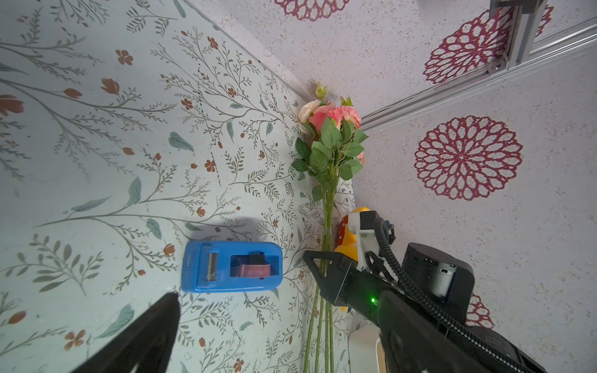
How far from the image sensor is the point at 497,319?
46.2cm

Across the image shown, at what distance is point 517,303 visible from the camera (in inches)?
17.54

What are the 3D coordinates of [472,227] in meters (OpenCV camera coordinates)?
(0.464, 0.098, 0.509)

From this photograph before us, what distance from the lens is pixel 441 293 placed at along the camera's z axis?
221mm

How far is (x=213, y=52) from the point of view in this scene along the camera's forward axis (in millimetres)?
321

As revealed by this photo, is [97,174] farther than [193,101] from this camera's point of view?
No

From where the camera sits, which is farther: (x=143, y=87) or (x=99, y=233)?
(x=143, y=87)

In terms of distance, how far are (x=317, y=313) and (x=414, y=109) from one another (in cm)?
57.9

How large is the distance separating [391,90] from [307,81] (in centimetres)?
24.3

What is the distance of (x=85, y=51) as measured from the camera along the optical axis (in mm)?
199

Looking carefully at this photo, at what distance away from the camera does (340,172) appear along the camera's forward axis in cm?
45.1

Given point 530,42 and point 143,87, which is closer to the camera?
point 143,87

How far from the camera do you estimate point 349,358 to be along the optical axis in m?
0.443

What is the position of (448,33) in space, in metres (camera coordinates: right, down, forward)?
(0.332, -0.286, 0.419)

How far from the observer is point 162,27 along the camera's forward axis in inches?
10.40

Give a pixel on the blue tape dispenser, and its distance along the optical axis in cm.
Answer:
(231,266), 24.5 cm

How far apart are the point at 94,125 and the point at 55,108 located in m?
0.026

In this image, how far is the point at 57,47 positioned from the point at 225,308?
0.963ft
